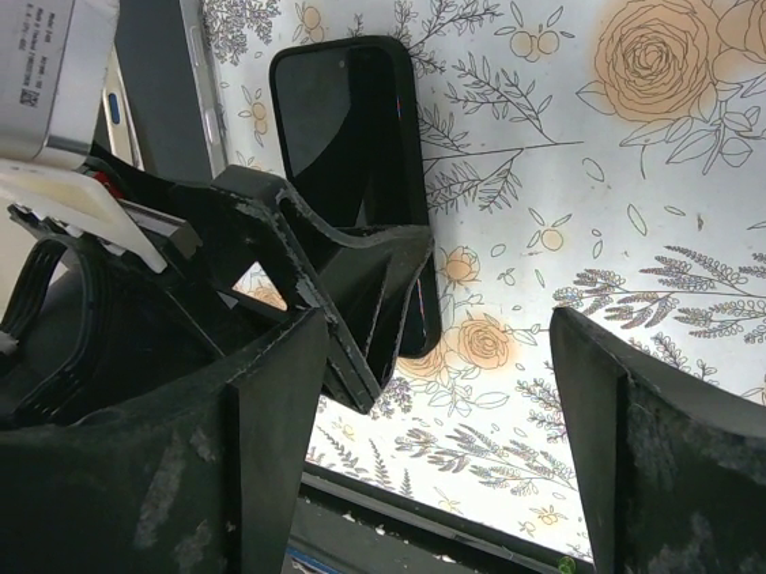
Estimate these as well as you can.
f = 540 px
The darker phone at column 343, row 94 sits five inches from the gripper's fingertips.
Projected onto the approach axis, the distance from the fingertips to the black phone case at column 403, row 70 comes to five inches.
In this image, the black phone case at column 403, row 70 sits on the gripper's left.
